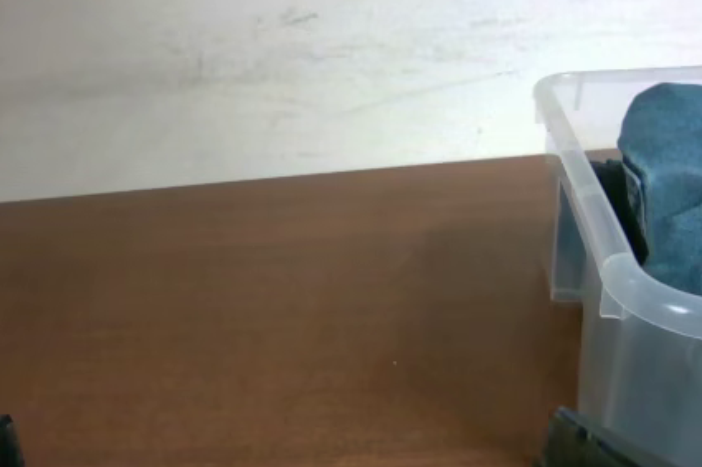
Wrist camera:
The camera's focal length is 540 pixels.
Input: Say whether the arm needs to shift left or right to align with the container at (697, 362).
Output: right
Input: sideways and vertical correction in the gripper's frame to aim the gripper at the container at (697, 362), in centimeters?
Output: 15.5 to the right; 5.3 down
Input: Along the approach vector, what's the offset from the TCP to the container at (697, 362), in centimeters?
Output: 9.1
